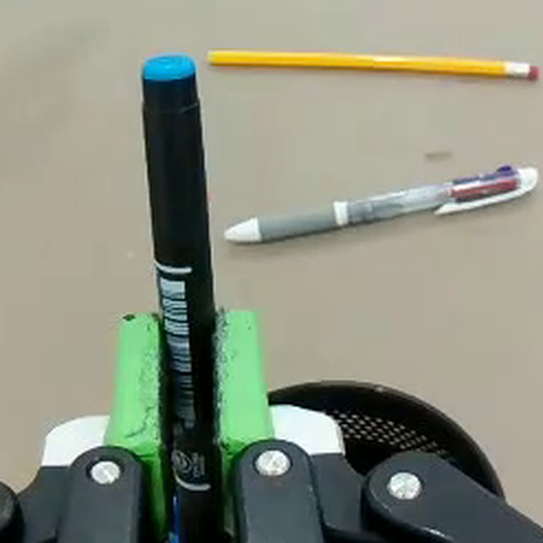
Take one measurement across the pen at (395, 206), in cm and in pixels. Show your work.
True size ≈ 14.2 cm
Edges: (230, 240), (536, 178)
Apparent size = √((536 - 230)² + (240 - 178)²) = 312 px
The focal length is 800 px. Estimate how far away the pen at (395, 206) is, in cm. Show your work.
Depth = focal length × true size / apparent size = 800 × 14.2 / 312 = 36.4 cm
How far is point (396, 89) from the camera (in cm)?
40.9
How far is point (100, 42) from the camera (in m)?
0.519
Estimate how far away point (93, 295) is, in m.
0.361
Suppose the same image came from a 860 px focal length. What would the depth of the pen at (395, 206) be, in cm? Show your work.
Depth = focal length × true size / apparent size = 860 × 14.2 / 312 = 39.1 cm
